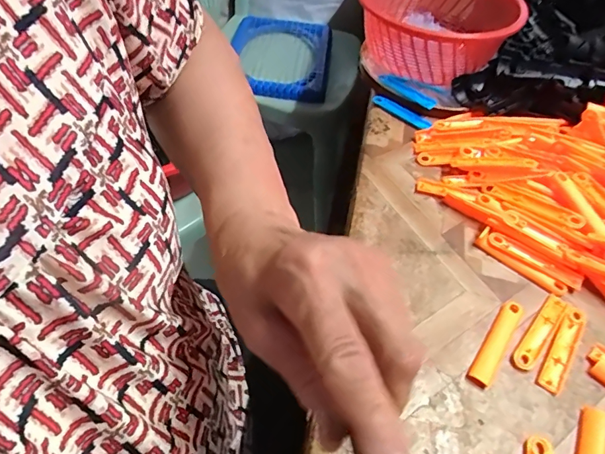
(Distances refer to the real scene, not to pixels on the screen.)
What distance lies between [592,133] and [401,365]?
0.381 m

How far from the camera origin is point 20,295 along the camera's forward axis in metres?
0.159

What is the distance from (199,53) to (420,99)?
0.836 ft

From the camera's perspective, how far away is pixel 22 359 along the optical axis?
159 mm

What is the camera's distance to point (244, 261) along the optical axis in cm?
21.6

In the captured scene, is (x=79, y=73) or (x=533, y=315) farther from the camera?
(x=533, y=315)

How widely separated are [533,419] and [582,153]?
0.252 meters

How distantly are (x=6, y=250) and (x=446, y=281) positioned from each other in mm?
303

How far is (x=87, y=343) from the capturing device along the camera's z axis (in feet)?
0.613

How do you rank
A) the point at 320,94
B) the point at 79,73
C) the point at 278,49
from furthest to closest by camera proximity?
the point at 278,49 > the point at 320,94 > the point at 79,73

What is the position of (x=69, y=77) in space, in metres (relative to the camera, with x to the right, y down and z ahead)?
(-0.103, -0.066, 0.189)

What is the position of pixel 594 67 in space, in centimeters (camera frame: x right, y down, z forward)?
(31.7, -17.4, 48.2)

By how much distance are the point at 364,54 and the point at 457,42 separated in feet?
0.469

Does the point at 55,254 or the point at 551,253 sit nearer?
the point at 55,254

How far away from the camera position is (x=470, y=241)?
0.384 metres

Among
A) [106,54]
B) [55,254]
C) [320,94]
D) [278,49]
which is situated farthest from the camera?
[278,49]

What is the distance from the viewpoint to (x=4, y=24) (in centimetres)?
16.3

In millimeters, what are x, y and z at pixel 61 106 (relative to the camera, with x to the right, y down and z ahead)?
(-103, -52, 183)

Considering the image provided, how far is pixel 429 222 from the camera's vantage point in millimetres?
396

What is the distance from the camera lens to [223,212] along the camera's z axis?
0.845 ft

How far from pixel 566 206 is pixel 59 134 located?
0.384 m

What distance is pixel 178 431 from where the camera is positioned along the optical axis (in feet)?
0.823

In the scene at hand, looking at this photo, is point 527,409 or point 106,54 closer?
point 106,54
